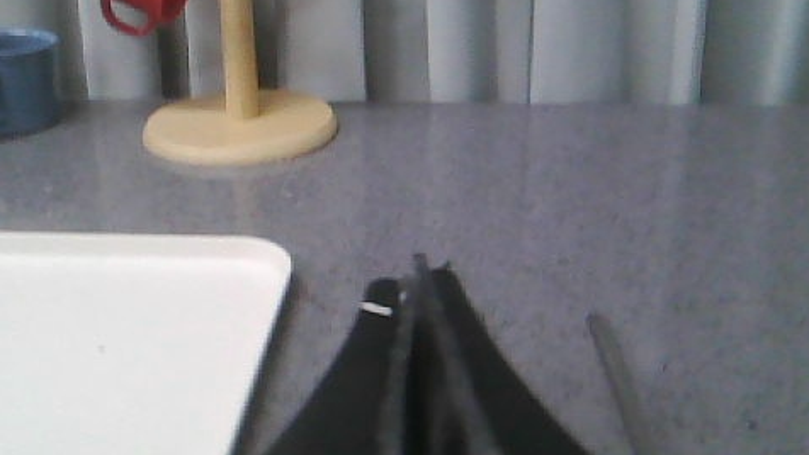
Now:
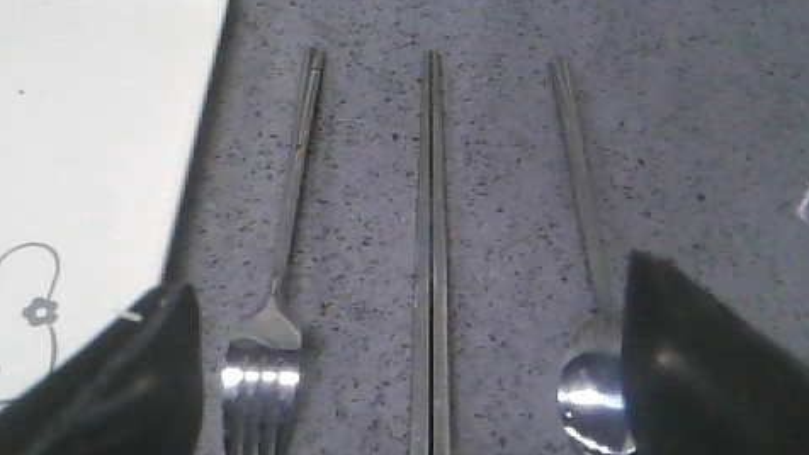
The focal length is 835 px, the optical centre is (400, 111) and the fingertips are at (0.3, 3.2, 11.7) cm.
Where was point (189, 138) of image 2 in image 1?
[249, 379]
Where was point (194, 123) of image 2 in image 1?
[254, 367]
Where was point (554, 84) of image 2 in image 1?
[595, 335]
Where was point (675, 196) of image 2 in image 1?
[727, 424]
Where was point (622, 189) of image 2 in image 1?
[673, 419]
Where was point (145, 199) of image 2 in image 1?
[205, 430]
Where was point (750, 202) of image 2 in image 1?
[803, 428]
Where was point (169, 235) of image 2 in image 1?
out of view
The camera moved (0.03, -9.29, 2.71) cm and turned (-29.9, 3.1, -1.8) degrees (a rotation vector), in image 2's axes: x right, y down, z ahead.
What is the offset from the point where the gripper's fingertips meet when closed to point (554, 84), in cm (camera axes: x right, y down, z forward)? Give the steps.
Match in image 1: (595, 335)
Lens distortion: small
Without the rotation = (595, 335) rotated by (29.9, -3.1, 1.8) degrees = (546, -106)
Parallax in y = -106 - 84 = -190 px
Pixels from centre = -106 - 111 = -217 px
Depth = (focal length · move down - pixels from centre · move ahead) / parallax = (835 · (-9.29) - (-217) · 2.71) / (-190) = (-7757.15 - (-588.07)) / (-190) = -7169.08 / (-190) = 37.7 cm
Right of the camera = (x - centre x) · depth / focal length = (554 - 400) · 37.7 / 835 = 7.0 cm
Down from the camera = (y - centre y) · depth / focal length = (84 - 111) · 37.7 / 835 = -1.2 cm
From the fingertips = (right, down, depth) - fingertips = (7.0, -1.2, 37.7) - (0.3, 3.2, 11.7) = (6.7, -4.4, 26.0) cm
Between the fingers? no
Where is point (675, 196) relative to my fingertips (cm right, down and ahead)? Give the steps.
Match in image 1: (727, 424)
Lens distortion: small
Without the rotation = (727, 424) rotated by (29.9, -3.1, 1.8) degrees = (657, -19)
Parallax in y = -19 - 196 = -215 px
Pixels from centre = -19 - 111 = -130 px
Depth = (focal length · move down - pixels from centre · move ahead) / parallax = (835 · (-9.29) - (-130) · 2.71) / (-215) = (-7757.15 - (-352.3)) / (-215) = -7404.85 / (-215) = 34.4 cm
Right of the camera = (x - centre x) · depth / focal length = (675 - 400) · 34.4 / 835 = 11.3 cm
Down from the camera = (y - centre y) · depth / focal length = (196 - 111) · 34.4 / 835 = 3.5 cm
From the fingertips = (right, down, depth) - fingertips = (11.3, 3.5, 34.4) - (0.3, 3.2, 11.7) = (11.0, 0.3, 22.7) cm
Between the fingers? no
